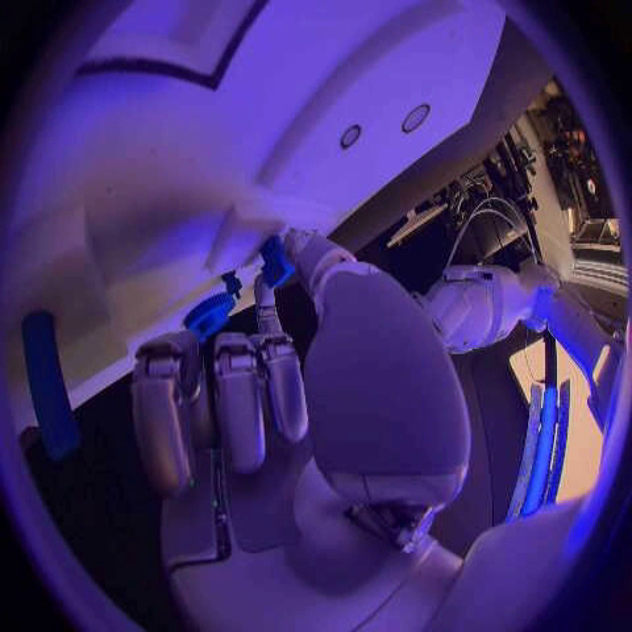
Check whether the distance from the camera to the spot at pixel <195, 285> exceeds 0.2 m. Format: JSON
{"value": false}
